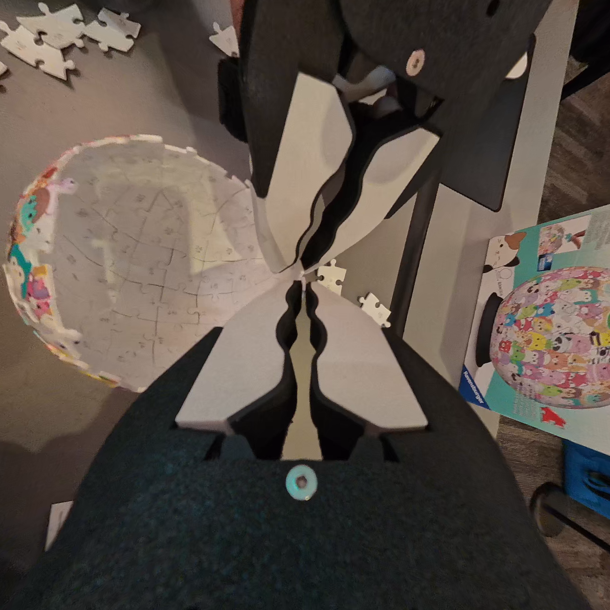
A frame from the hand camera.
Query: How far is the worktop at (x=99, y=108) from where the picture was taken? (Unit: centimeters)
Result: 19.4
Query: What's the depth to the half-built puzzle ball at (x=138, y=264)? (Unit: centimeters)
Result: 15.6
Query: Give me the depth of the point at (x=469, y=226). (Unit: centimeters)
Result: 29.8
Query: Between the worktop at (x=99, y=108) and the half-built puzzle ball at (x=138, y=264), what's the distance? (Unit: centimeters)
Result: 14.0
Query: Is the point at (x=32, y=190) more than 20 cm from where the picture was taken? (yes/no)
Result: No
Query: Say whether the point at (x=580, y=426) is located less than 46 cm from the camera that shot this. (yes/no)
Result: Yes
